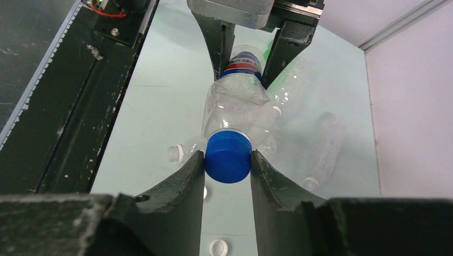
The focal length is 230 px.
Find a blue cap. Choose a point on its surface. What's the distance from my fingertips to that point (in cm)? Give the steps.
Where the fingertips would meet: at (227, 156), depth ≈ 14.9 cm
Blue cap: at (228, 149), depth ≈ 13.4 cm
Ahead = object depth - fingertip depth = 13.4 - 14.9 = -1.5 cm
Right of the fingertips ≈ 0.1 cm
Down from the fingertips ≈ -0.6 cm
Distance = √(ahead² + right² + down²) = √((-1.5)² + 0.1² + (-0.6)²) = 1.6 cm
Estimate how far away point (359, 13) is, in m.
0.751
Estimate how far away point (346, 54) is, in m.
0.785
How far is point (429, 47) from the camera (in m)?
0.661
